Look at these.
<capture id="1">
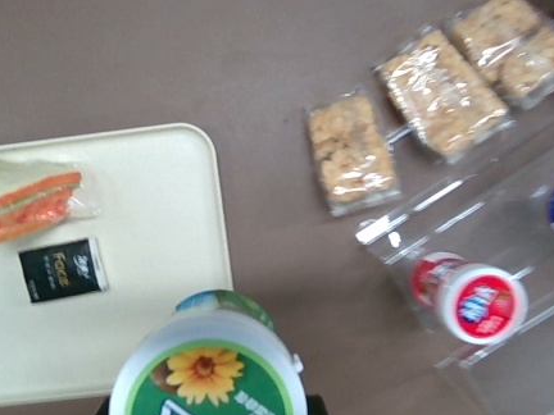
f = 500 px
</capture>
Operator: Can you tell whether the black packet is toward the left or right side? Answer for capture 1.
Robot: Left
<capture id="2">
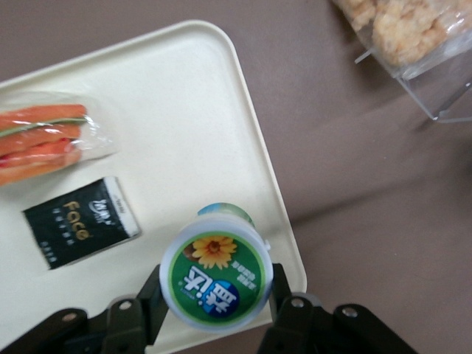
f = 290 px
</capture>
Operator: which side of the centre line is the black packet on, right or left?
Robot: Left
